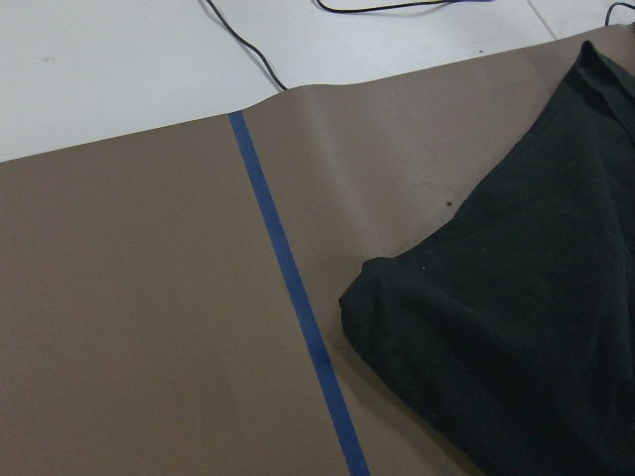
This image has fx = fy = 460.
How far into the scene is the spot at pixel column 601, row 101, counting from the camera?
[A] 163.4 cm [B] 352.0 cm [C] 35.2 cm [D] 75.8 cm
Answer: C
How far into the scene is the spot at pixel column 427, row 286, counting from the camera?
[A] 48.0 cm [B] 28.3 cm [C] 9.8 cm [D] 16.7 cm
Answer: B
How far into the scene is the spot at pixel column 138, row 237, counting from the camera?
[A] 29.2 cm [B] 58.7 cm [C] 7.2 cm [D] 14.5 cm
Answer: A
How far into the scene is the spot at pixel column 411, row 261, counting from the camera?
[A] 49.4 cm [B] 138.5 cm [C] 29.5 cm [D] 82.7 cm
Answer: C
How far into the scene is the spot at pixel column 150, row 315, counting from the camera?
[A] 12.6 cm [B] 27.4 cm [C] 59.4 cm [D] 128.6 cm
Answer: B
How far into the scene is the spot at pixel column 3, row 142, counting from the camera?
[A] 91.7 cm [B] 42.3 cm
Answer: B
